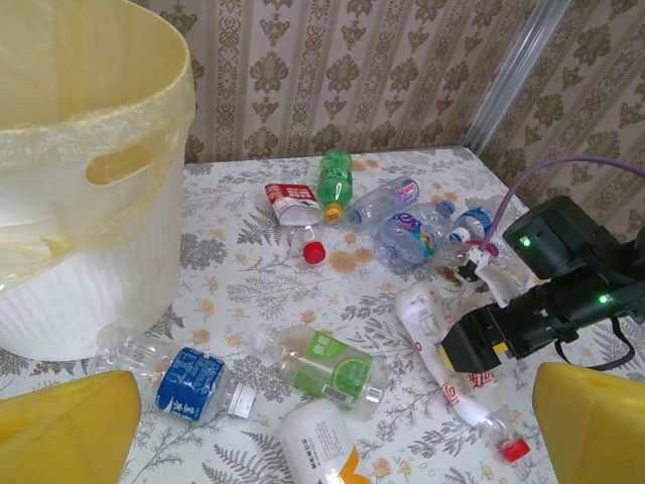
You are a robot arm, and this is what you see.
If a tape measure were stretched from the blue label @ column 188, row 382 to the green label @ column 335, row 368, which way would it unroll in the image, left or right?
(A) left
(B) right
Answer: B
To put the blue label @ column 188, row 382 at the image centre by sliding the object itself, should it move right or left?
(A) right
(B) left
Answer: A
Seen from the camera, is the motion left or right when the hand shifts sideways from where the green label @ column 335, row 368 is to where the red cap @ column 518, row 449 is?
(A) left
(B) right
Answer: B
